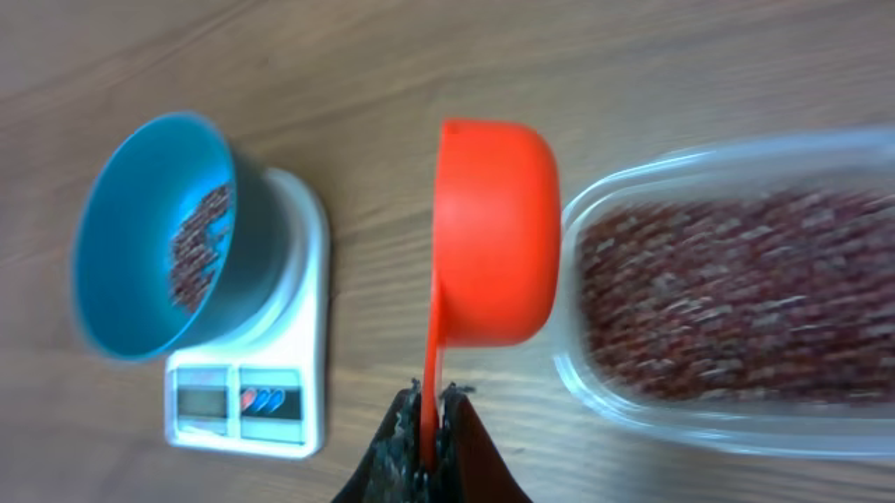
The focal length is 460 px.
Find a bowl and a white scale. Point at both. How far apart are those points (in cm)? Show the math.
Bowl: pixel (175, 159), depth ≈ 34.8 cm
White scale: pixel (244, 382), depth ≈ 34.4 cm
Gap in the image plane ≈ 17.9 cm
Depth gap = 34.8 - 34.4 = 0.4 cm
Total distance = √(gap in the image plane² + depth gap²) = √(17.9² + 0.4²) = 17.9 cm
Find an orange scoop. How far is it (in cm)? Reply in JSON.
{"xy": [495, 235], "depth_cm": 9.7}
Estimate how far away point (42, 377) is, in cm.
49.9
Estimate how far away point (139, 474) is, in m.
0.402
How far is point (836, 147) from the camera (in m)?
0.172
